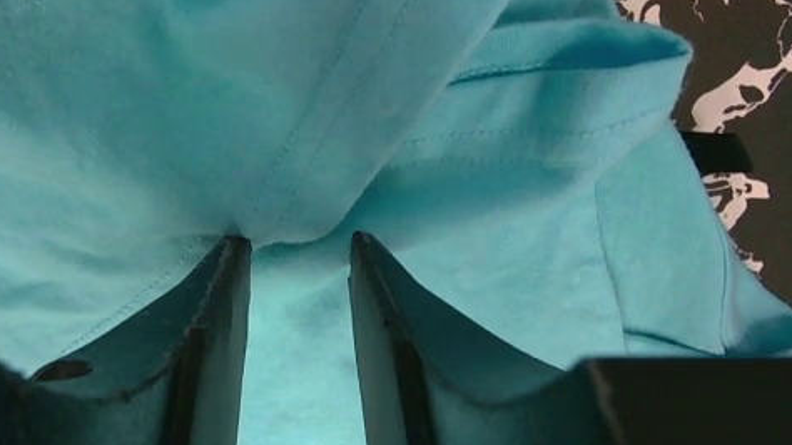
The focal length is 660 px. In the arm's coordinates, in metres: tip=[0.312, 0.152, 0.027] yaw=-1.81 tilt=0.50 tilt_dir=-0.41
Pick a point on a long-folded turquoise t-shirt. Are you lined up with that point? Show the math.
Long-folded turquoise t-shirt: at (107, 14)
Spot straight below the gripper: (297, 248)
Offset right in the image ≈ -0.035 m
Offset up in the image ≈ 0.054 m
Image right, in the arm's axes = (cos(yaw), sin(yaw)) = (cos(-1.81), sin(-1.81)) = (-0.237, -0.972)
Image up, in the arm's axes = (-sin(yaw), cos(yaw)) = (0.972, -0.237)
Move = offset right × image right + offset up × image up = -0.035 × (-0.237, -0.972) + 0.054 × (0.972, -0.237) = (0.061, 0.021) m
Target = tip + move = (0.312, 0.152) + (0.061, 0.021) = (0.373, 0.173) m
Distance to move = √(0.061² + 0.021²) = 0.065 m
Lined up (within 0.02 m)? 0.065 ≥ 0.02, so no
